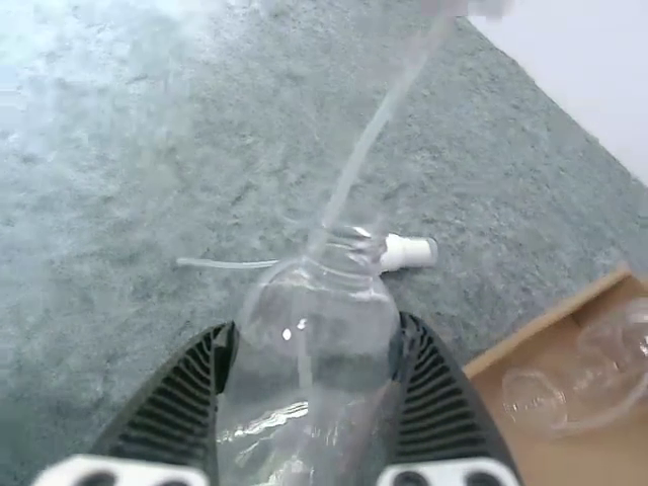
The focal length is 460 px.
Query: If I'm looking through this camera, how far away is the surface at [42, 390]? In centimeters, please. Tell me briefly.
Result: The surface at [42, 390] sits 19.5 cm from the camera.
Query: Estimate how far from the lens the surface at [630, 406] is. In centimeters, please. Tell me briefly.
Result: Measured from the camera, the surface at [630, 406] is 25.7 cm away.
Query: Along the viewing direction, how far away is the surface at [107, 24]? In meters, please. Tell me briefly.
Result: The surface at [107, 24] sits 0.318 m from the camera.
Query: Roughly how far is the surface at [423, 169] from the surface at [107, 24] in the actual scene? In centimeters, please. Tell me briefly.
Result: Going straight from the surface at [423, 169] to the surface at [107, 24] covers 24.2 cm.
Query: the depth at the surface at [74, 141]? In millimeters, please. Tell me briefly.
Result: Looking through the camera, the surface at [74, 141] is about 262 mm away.
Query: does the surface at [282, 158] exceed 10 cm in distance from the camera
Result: yes
